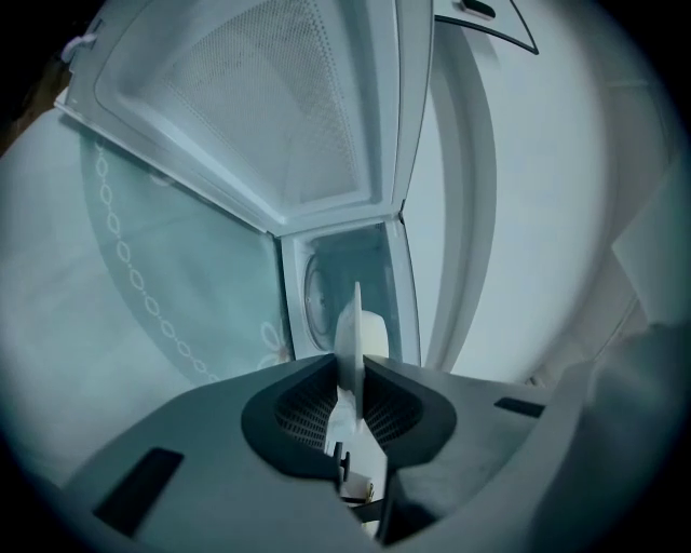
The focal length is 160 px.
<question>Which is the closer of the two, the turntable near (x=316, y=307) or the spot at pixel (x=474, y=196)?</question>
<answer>turntable near (x=316, y=307)</answer>
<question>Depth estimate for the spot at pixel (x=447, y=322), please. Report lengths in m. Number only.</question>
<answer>1.04</answer>
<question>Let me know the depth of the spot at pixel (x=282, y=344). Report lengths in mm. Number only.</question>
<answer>295</answer>
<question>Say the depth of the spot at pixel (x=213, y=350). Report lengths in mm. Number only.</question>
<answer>154</answer>
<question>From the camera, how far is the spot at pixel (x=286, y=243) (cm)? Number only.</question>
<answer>31</answer>
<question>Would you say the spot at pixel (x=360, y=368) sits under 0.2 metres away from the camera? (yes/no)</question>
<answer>yes</answer>
